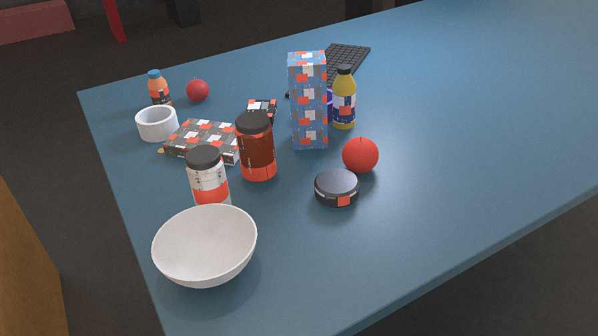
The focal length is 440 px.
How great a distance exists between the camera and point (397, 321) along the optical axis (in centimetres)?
133.6

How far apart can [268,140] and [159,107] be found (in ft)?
1.232

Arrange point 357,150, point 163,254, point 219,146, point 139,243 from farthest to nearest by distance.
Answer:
point 219,146
point 357,150
point 139,243
point 163,254

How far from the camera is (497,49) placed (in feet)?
4.398

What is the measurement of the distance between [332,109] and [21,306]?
85.3 cm

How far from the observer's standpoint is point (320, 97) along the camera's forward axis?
2.953 ft

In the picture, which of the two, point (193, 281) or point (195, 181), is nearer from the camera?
point (193, 281)

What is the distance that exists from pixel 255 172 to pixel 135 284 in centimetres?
87.5

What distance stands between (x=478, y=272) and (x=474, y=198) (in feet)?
2.469

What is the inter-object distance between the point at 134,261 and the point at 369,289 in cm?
115.6

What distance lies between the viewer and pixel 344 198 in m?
0.805

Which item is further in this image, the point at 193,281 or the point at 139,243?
the point at 139,243

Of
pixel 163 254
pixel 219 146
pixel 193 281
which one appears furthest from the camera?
pixel 219 146

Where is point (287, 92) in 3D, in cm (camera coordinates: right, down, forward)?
(-2.9, -20.0, 116.8)

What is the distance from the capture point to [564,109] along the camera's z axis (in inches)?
41.40

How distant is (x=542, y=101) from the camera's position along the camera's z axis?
108.7 centimetres

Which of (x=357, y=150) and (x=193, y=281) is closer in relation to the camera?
(x=193, y=281)

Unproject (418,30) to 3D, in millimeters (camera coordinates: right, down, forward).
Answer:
(406, -467, 1501)

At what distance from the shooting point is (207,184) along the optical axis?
0.743m

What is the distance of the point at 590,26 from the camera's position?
144.5 cm

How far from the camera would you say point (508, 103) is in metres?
1.086

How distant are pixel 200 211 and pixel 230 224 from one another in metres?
0.056

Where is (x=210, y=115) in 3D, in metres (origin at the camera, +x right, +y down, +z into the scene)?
(-0.224, -0.135, 1.123)
